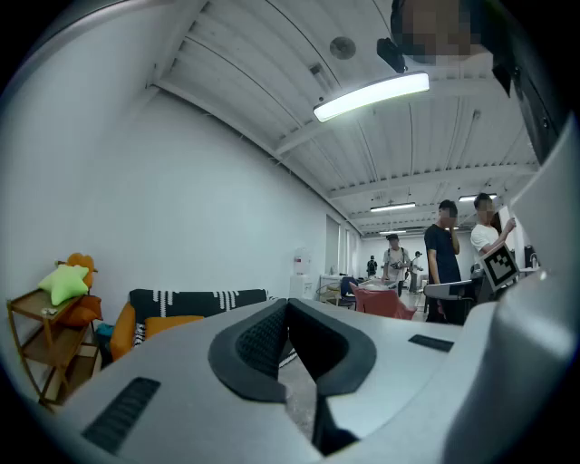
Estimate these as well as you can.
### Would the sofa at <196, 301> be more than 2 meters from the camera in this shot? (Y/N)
N.

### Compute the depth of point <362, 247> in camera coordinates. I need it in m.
~4.94 meters.

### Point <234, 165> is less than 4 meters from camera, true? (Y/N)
Y.

